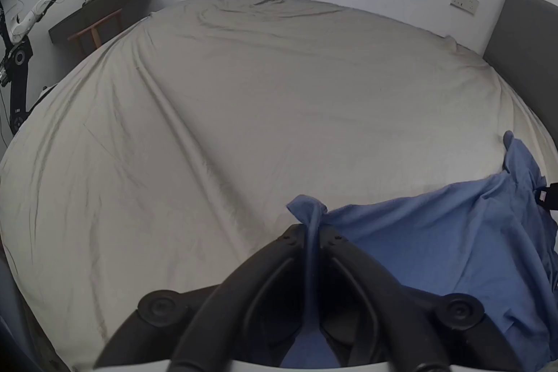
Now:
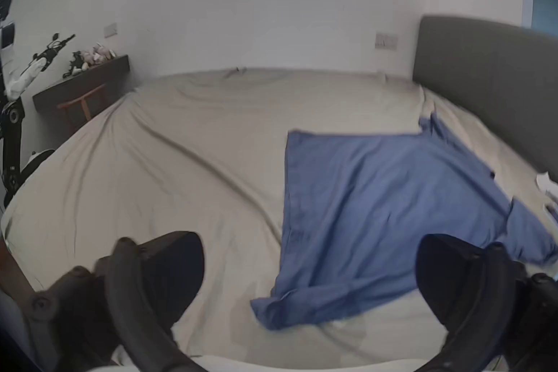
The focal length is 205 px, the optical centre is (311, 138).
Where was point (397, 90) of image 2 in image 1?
[471, 64]
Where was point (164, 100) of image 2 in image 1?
[174, 28]
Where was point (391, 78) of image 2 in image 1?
[462, 48]
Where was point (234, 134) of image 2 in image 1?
[239, 86]
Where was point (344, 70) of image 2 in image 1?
[408, 22]
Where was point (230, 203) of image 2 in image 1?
[195, 226]
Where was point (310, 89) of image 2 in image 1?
[364, 35]
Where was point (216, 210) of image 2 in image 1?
[172, 233]
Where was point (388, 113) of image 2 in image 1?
[464, 97]
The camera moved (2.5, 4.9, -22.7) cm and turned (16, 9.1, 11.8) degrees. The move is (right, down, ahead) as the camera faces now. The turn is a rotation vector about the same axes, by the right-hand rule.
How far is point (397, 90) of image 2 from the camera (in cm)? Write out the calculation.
Same point in image 1: (471, 64)
Lens distortion: too large to triangulate
Depth by eye ~ 110.0 cm
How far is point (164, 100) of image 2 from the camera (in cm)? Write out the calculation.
Same point in image 1: (174, 28)
Lens distortion: too large to triangulate
Depth by eye ~ 82.0 cm
